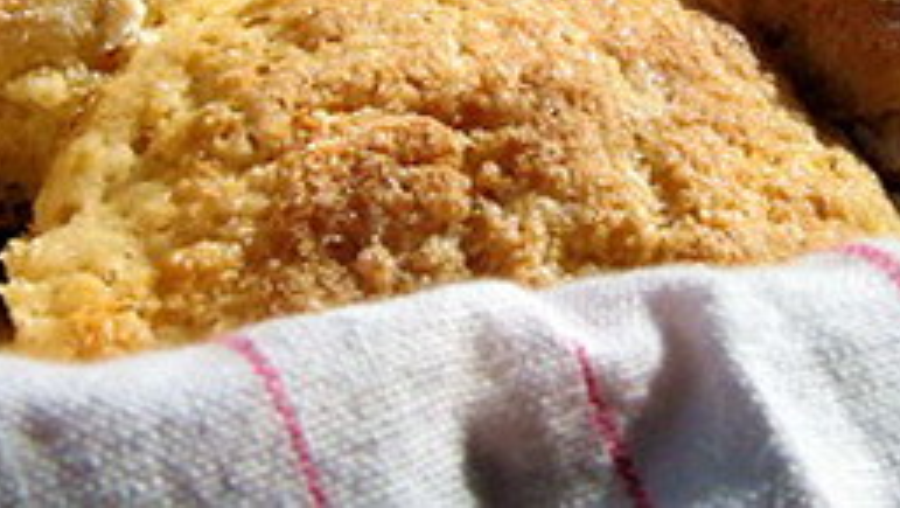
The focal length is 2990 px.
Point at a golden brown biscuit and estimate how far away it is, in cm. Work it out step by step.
Location: (425, 152)
Edge pixels: (40, 201), (789, 96)
Size in pixels = √((789 - 40)² + (201 - 96)²) = 756 px
Physical size ≈ 6.2 cm
Depth = focal length × physical size / size in pixels = 2990 × 6.2 / 756 = 24.5 cm
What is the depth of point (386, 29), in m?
0.253
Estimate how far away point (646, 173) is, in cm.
24.3
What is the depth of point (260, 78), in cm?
25.0
